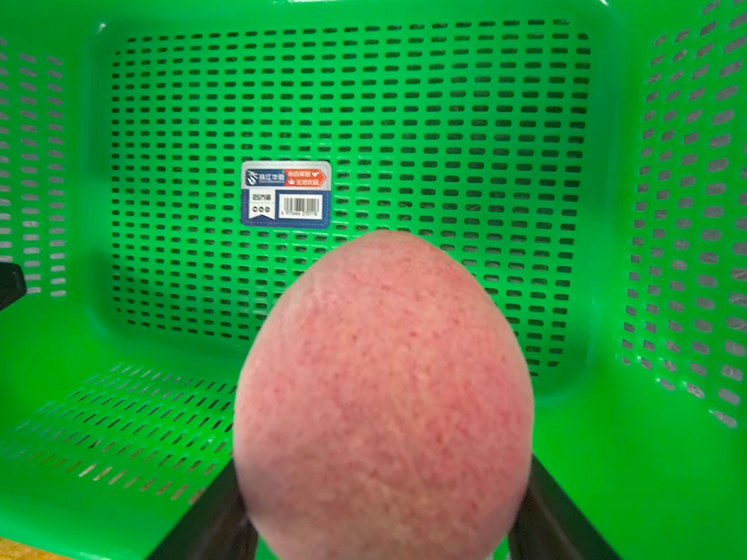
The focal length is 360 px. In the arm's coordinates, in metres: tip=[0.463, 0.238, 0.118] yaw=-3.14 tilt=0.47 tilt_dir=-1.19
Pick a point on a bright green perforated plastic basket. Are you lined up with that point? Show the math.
Bright green perforated plastic basket: pixel (743, 171)
Where the gripper would land: (379, 464)
Offset right in the picture ≈ 0.106 m
Offset up in the picture ≈ 0.077 m
Picture right, in the arm's axes = (cos(yaw), sin(yaw)) = (cos(-3.14), sin(-3.14)) = (-1.000, -0.002)
Picture up, in the arm's axes = (-sin(yaw), cos(yaw)) = (0.002, -1.000)
Move = offset right × picture right + offset up × picture up = 0.106 × (-1.000, -0.002) + 0.077 × (0.002, -1.000) = (-0.106, -0.077) m
New position = tip + move = (0.463, 0.238) + (-0.106, -0.077) = (0.357, 0.161) m
Distance to move = √((-0.106)² + (-0.077)²) = 0.131 m
Lined up (within 0.02 m)? 0.131 ≥ 0.02, so no
